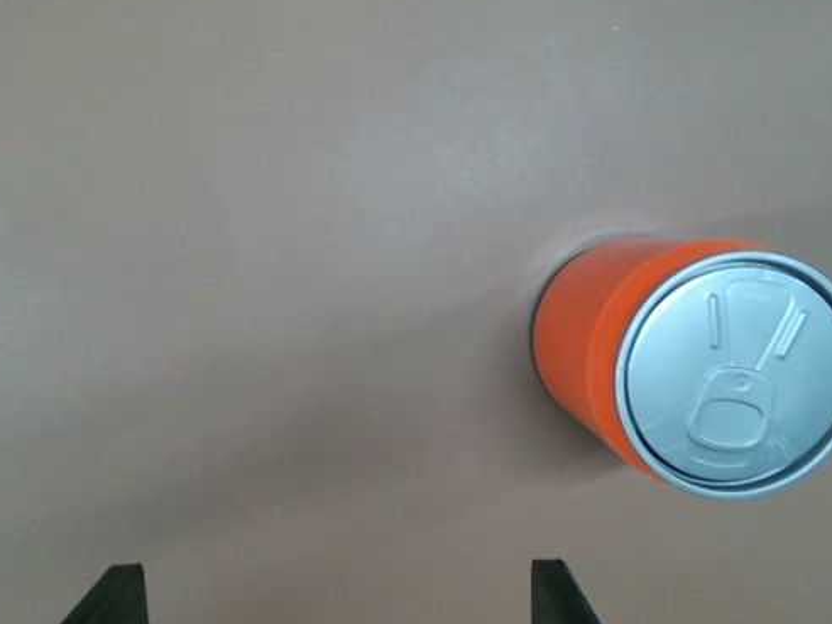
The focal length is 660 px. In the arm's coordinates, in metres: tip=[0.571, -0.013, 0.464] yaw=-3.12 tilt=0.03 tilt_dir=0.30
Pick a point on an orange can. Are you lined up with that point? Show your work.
Orange can: at (711, 355)
Where the gripper would land: (382, 333)
Offset right in the picture ≈ 0.221 m
Offset up in the picture ≈ 0.008 m (as if seen from straight overhead; perspective puts the point's pixel below the landing spot)
Picture right, in the arm's axes = (cos(yaw), sin(yaw)) = (cos(-3.12), sin(-3.12)) = (-1.000, -0.022)
Picture up, in the arm's axes = (-sin(yaw), cos(yaw)) = (0.022, -1.000)
Move = offset right × picture right + offset up × picture up = 0.221 × (-1.000, -0.022) + 0.008 × (0.022, -1.000) = (-0.221, -0.013) m
New position = tip + move = (0.571, -0.013) + (-0.221, -0.013) = (0.350, -0.026) m
Length of the move = √((-0.221)² + (-0.013)²) = 0.221 m
Lined up (within 0.02 m)? 0.221 ≥ 0.02, so no
